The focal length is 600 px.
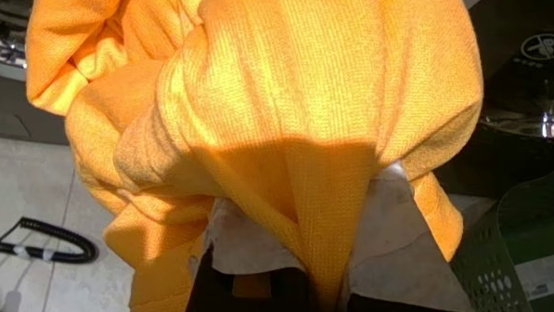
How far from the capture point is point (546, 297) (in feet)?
4.068

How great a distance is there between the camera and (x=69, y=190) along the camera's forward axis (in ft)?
3.821

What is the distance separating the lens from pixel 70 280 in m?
1.110

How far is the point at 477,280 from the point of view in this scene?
1.044 m

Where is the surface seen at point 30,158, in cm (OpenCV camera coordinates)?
(-48.6, 0.4, 117.7)

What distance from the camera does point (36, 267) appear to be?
43.70 inches

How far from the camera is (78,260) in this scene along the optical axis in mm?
1114

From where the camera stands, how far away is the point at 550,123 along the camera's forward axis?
0.884m

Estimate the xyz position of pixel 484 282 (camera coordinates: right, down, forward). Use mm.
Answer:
(341, 207, 1018)

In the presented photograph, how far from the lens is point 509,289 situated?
0.932 m

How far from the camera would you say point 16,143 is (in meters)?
1.181
